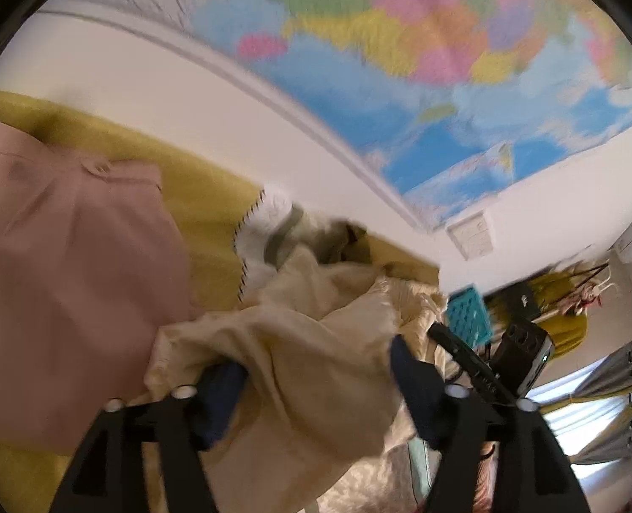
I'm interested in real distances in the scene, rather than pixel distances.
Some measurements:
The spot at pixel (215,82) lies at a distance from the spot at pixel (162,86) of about 49 mm.
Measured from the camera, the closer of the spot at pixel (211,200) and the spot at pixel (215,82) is the spot at pixel (215,82).
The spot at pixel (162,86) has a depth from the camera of 163 mm.
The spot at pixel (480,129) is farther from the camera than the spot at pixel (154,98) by 81 mm.
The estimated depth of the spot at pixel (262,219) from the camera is 321 mm.
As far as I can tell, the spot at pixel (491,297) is 1112 mm from the camera.
